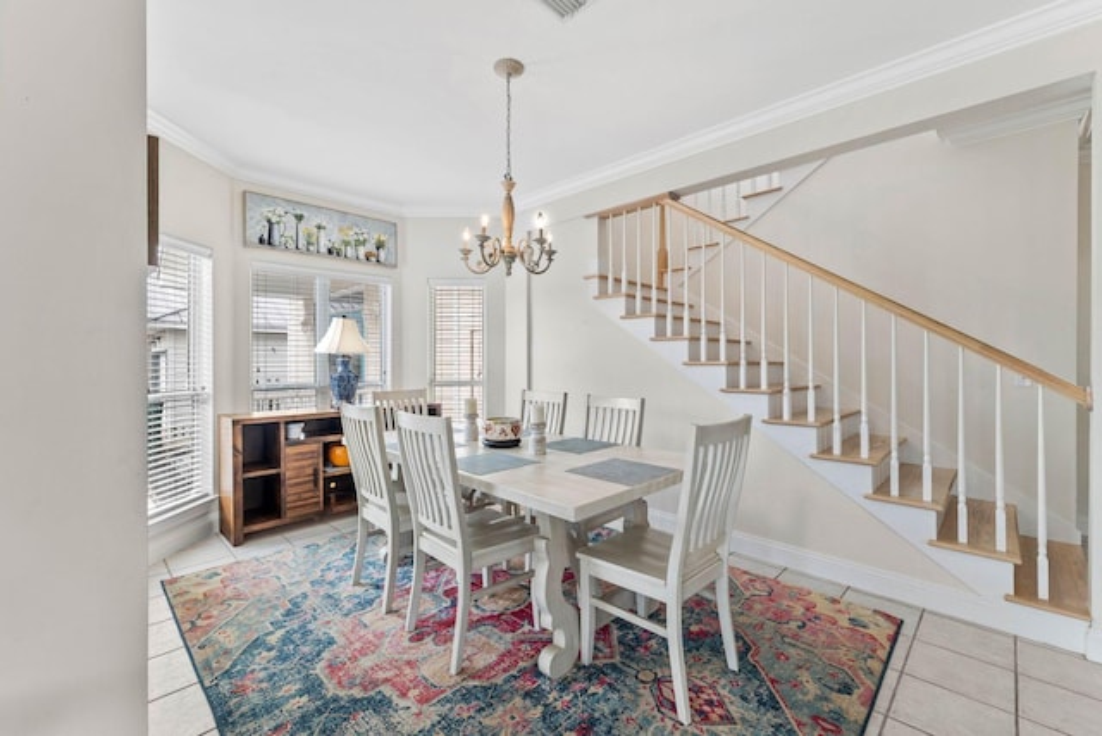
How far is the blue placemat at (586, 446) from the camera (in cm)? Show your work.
Endpoints: (549, 442), (611, 447)
True size ~ 36.0 cm
Apparent size = sqrt((611 - 549)**2 + (447 - 442)**2) = 62 px
Focal length ~ 490 px
Depth = focal length * true size / apparent size = 490 * 36.0 / 62 = 284.5 cm
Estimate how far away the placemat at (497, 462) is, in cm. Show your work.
Endpoints: (459, 470), (534, 460)
True size ~ 37.3 cm
Apparent size = sqrt((534 - 459)**2 + (470 - 460)**2) = 76 px
Depth = focal length * true size / apparent size = 490 * 37.3 / 76 = 240.5 cm
